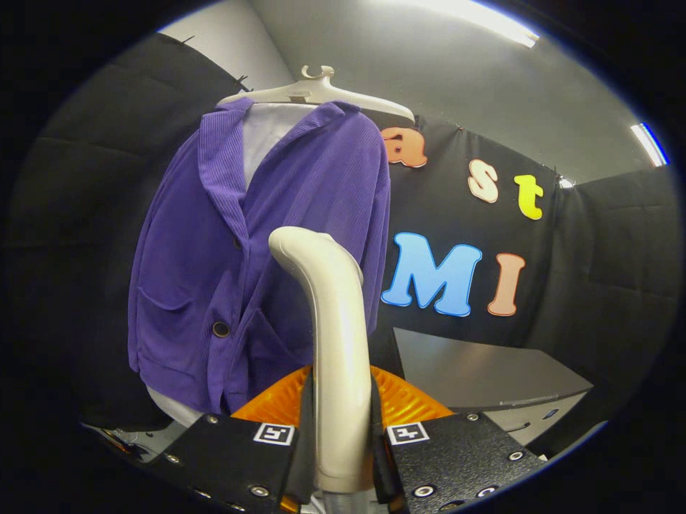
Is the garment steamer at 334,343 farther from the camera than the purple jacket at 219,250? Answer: No.
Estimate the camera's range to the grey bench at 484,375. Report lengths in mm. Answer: 324 mm.
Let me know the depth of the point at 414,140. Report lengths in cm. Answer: 87.8 cm.
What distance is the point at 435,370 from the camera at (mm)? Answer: 321 mm.
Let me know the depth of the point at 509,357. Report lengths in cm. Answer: 42.9 cm.
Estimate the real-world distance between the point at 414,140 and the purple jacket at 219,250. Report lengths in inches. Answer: 38.1 in.
